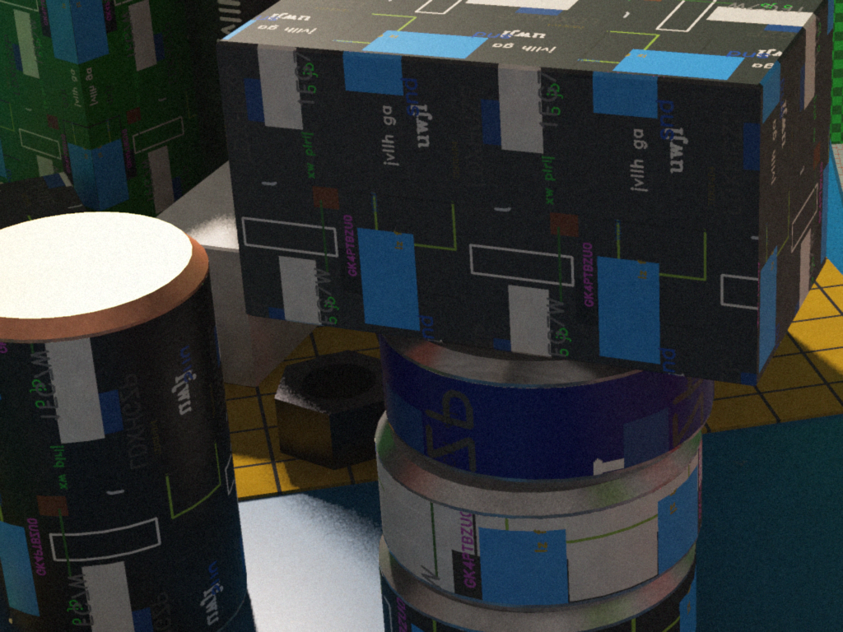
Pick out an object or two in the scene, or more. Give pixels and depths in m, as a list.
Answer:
- box [536,173]: 0.449 m

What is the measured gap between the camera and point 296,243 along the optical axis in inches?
19.06

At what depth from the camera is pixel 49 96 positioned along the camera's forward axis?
0.78m

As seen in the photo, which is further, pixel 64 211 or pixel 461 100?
pixel 64 211

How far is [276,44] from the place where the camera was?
46.4 centimetres

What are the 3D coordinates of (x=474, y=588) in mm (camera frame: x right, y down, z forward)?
(13, 68, 495)

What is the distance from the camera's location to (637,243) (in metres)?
0.45

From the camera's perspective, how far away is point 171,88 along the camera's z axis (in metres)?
0.80

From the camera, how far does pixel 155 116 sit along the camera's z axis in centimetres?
79.2

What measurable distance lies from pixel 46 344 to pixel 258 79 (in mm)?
87

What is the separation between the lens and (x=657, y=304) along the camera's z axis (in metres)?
0.45

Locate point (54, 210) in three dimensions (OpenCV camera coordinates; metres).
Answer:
(-0.138, -0.040, 0.749)

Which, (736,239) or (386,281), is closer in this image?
(736,239)

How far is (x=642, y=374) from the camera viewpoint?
1.549ft

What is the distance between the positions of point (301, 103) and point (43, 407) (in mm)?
106

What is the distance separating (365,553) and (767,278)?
7.48 inches

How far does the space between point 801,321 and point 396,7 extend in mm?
275

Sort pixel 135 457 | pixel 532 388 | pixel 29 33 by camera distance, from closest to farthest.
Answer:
pixel 532 388
pixel 135 457
pixel 29 33
